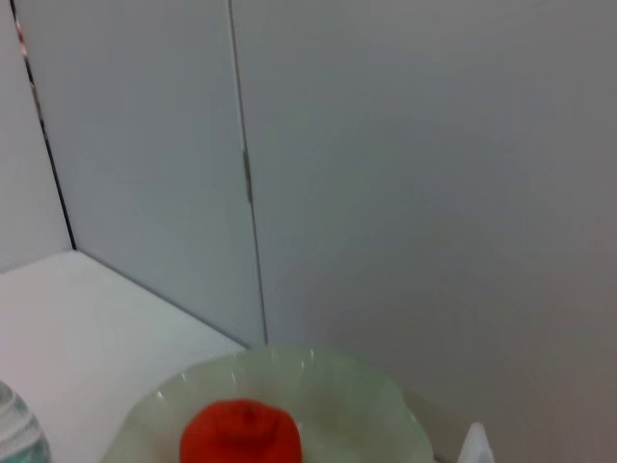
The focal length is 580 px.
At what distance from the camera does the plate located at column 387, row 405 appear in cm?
42.8 cm
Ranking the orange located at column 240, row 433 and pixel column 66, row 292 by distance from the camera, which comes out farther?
pixel column 66, row 292
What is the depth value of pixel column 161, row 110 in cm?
54.2 cm
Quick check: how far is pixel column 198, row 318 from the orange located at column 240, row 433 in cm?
26.4 cm
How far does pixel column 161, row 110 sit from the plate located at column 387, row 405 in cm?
32.8 cm
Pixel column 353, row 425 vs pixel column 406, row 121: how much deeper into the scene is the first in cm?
9.2 cm
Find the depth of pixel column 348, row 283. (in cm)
44.5 cm
